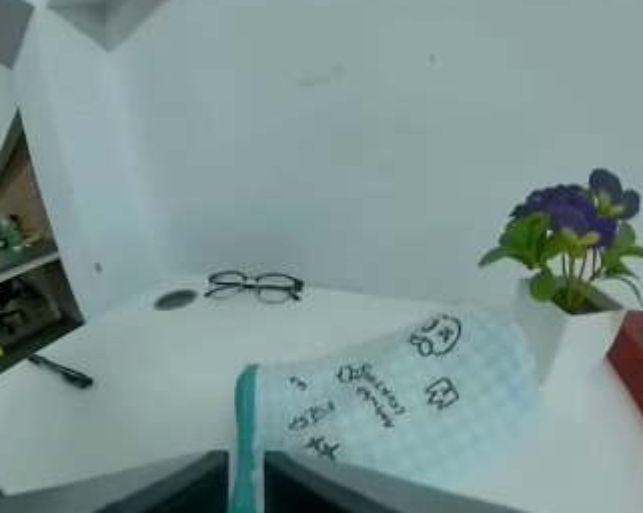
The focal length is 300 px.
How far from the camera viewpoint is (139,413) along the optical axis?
0.630 feet

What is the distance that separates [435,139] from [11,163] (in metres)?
2.960

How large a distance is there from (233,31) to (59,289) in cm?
275.4

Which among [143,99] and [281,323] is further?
[143,99]

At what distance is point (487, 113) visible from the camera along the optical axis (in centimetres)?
36.6

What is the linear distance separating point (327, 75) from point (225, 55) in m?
0.216

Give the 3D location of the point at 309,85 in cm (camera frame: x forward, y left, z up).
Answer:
(45.8, 0.9, 26.8)

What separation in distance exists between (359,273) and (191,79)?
51.6cm

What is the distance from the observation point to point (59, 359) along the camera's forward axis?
0.856 ft

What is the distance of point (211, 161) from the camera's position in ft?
1.979

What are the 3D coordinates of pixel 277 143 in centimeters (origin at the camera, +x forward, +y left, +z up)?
(51.9, 7.0, 19.8)

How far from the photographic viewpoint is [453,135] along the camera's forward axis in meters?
0.394

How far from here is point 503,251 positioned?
230 mm

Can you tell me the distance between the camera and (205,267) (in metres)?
0.718

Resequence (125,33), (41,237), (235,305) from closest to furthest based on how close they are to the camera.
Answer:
(235,305), (125,33), (41,237)

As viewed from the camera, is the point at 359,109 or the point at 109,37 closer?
the point at 359,109

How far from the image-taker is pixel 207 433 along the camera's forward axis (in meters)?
0.179

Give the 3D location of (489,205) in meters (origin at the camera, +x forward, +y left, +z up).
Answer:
(0.397, -0.221, 0.069)

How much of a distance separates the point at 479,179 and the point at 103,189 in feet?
2.747

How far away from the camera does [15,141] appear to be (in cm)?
122.0

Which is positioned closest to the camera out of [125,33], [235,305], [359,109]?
[235,305]

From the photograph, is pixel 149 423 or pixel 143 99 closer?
pixel 149 423

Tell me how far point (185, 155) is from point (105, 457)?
2.083 feet
